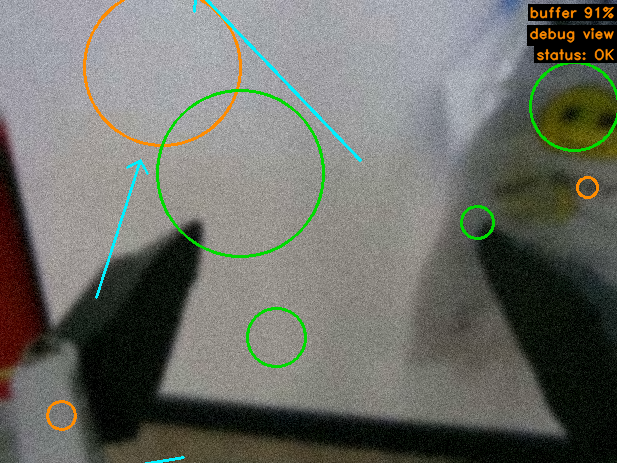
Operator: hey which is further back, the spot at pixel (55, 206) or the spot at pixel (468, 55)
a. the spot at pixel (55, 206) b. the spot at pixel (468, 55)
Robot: a
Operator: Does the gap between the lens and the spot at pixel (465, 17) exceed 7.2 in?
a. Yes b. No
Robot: a
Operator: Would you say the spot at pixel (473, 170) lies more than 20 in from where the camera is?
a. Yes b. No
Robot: b
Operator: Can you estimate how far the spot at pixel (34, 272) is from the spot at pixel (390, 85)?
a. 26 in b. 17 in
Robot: a
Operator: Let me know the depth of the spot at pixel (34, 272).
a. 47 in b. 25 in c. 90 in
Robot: b
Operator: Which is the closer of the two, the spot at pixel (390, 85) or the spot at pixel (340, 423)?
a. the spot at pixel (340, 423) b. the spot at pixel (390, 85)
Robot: b
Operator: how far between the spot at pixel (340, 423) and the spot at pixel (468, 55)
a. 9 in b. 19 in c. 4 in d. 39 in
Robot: b
